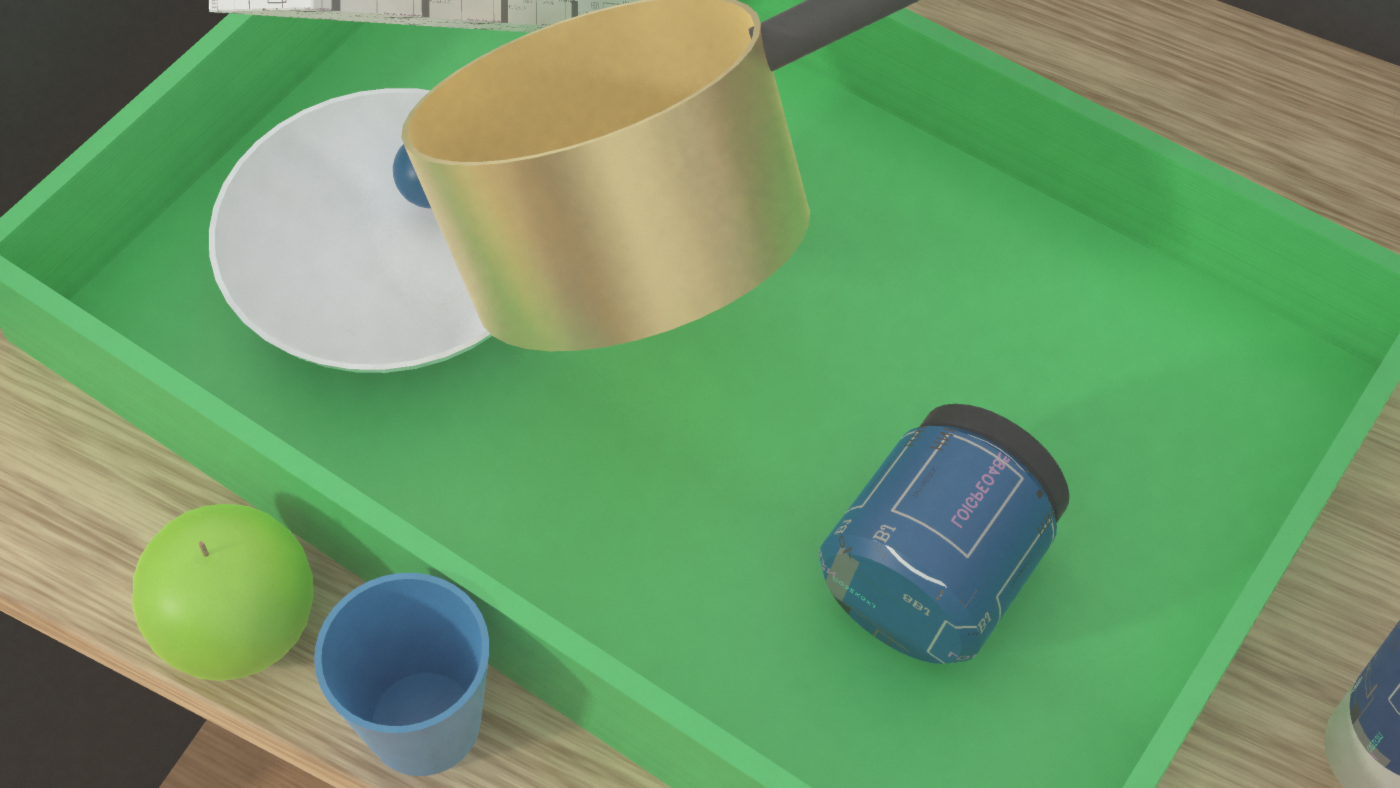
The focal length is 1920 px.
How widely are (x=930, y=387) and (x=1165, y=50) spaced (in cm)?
27.5

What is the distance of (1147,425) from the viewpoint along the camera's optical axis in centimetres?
96.3

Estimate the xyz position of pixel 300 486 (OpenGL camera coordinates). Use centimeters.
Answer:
(-18.1, -4.2, -87.0)

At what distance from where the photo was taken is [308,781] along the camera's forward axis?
5.290 ft

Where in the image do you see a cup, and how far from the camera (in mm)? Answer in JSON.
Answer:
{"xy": [407, 669], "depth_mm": 884}

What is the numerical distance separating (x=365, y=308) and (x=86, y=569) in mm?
191

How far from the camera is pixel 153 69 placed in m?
1.181

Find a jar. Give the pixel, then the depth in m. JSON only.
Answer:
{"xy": [946, 533], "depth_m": 0.835}

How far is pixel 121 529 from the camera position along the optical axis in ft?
3.062

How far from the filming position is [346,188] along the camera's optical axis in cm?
102.9

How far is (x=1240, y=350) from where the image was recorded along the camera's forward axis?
0.987 meters

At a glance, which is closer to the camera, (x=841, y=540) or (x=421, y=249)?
(x=841, y=540)

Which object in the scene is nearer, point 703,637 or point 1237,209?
point 703,637

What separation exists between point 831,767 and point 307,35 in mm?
500

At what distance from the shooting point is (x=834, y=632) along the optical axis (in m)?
0.902

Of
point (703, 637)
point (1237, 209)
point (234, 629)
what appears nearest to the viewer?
point (234, 629)

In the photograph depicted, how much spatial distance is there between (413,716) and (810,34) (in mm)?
356

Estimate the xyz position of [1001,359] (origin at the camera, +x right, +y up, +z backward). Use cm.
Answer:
(15.4, 1.8, -98.4)

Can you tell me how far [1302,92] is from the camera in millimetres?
1083
